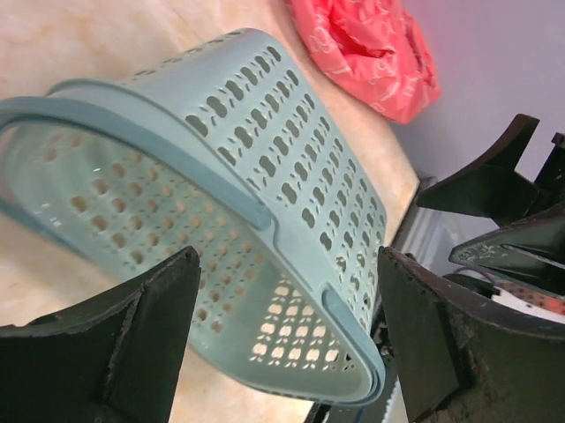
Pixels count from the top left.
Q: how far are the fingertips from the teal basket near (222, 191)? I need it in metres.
0.040
